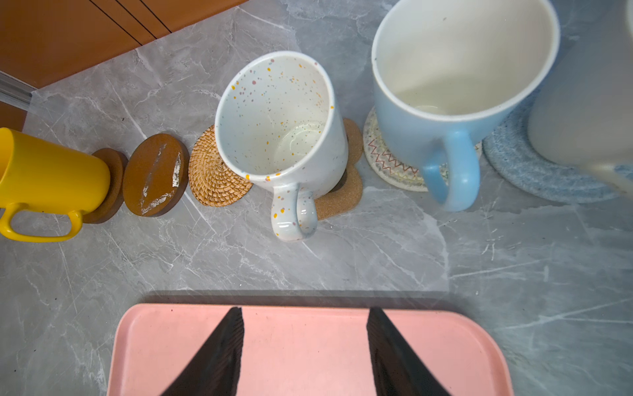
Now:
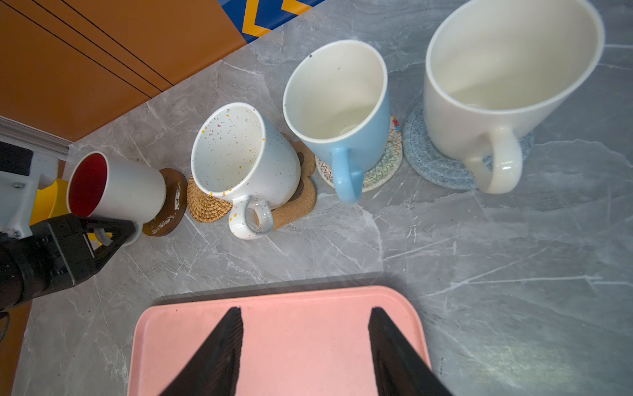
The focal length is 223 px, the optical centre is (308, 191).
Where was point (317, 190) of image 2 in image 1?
[364, 183]
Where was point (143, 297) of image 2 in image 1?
[128, 289]
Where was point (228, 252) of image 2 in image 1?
[241, 246]
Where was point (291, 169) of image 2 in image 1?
[344, 153]
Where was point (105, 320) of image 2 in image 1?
[76, 311]
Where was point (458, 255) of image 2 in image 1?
[550, 283]
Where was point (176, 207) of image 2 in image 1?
[175, 183]
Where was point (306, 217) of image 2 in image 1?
[348, 214]
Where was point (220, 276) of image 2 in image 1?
[230, 275]
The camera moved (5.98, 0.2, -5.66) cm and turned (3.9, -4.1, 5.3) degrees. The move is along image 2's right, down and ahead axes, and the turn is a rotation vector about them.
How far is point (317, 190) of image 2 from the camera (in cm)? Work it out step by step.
In image 1: (364, 183)
Lens distortion: small
With the camera's turn undone = (364, 183) rotated by (-3.9, 4.1, -5.3) degrees = (381, 192)
Shift in x = 381 - 317 = 64 px
Pixels from centre = 381 - 308 = 73 px
Depth = (focal length × move right - pixels from centre × move ahead) / shift = (223 × 5.98 - 73 × (-5.66)) / 64 = (1333.54 - (-413.18)) / 64 = 1746.72 / 64 = 27.3 cm
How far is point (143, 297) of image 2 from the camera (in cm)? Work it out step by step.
In image 1: (128, 289)
Lens distortion: small, but non-square pixels can throw off triangulation
Depth ≈ 34.8 cm
